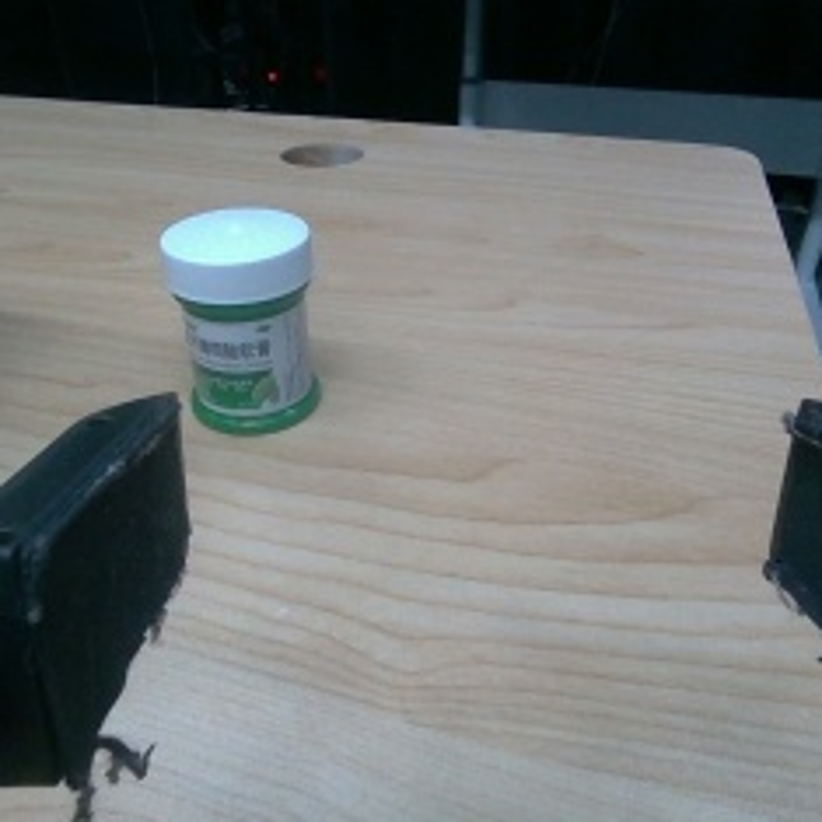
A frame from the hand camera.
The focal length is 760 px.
**Question:** 5 cm of clearance, enough for the white-capped green container? Yes or no?
**Answer:** Yes

**Question:** Please, the length of the white-capped green container?
**Answer:** 6.2 cm.

